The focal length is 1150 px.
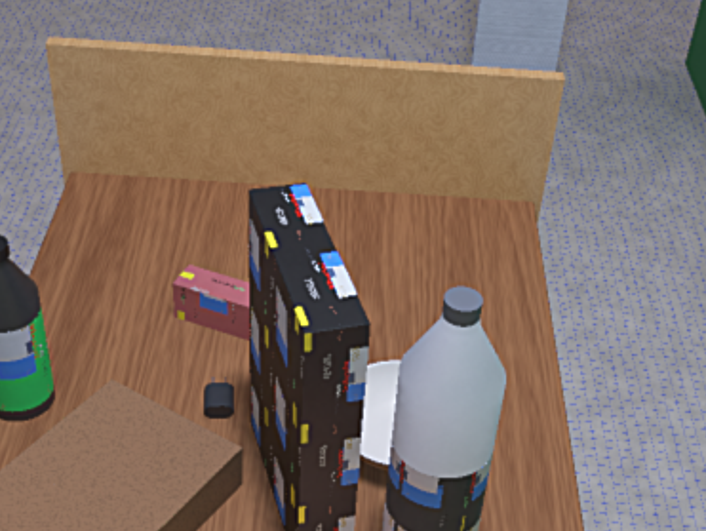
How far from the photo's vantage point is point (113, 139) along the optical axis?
1.517 metres

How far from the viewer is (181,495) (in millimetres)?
1045

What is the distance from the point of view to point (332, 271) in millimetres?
934

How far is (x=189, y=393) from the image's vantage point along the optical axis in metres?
1.228

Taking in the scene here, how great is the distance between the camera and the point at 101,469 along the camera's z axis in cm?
106.6

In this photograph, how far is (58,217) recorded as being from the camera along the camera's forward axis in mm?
1466

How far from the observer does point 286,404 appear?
0.985 m

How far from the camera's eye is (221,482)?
1.086 metres

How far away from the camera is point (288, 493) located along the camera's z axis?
103.7cm
